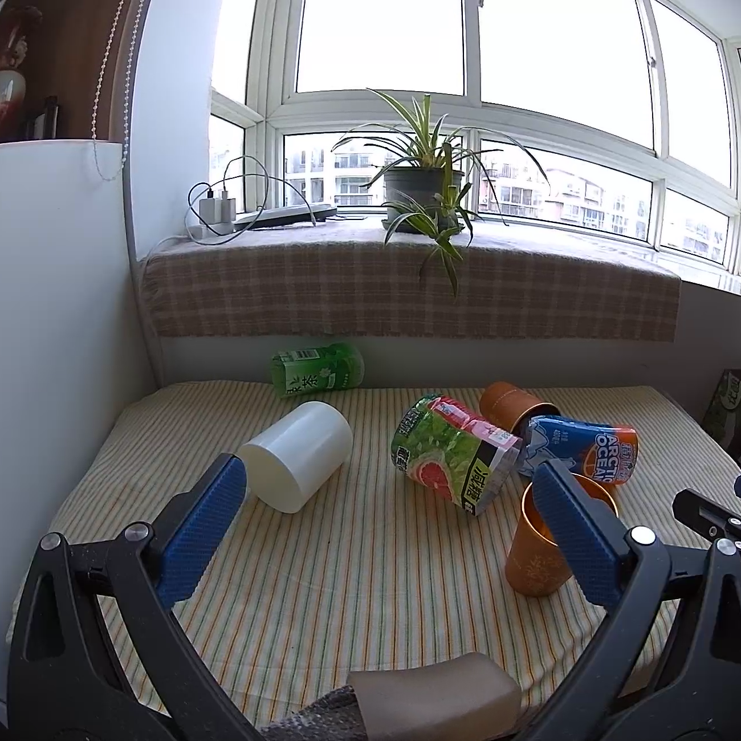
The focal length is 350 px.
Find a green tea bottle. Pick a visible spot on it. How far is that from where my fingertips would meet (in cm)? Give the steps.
Where the fingertips would meet: at (385, 452), depth ≈ 13.1 cm
Green tea bottle: at (335, 366), depth ≈ 45.2 cm
Forward = object depth - fingertip depth = 45.2 - 13.1 = 32.1 cm
Right of the fingertips ≈ -6.6 cm
Down from the fingertips ≈ -2.7 cm
Straight-line distance = √(forward² + right² + down²) = √(32.1² + (-6.6)² + (-2.7)²) = 32.9 cm
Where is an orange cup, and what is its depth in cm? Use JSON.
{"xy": [538, 569], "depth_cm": 18.7}
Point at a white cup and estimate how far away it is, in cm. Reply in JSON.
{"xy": [294, 456], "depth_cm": 26.7}
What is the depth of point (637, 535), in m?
0.06
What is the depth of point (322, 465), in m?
0.29
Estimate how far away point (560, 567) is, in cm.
17.8
